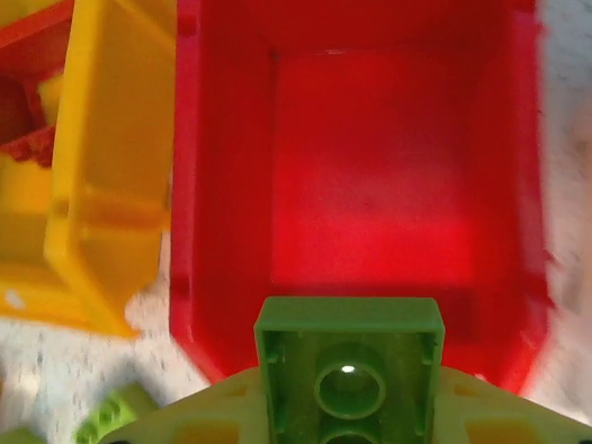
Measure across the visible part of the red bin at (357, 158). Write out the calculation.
True span ~ 11.7 cm
Edges: (173, 174), (539, 174)
Apparent span = 539 - 173 = 366 px
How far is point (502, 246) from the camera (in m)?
0.153
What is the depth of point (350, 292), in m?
0.213
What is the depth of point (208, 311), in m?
0.152
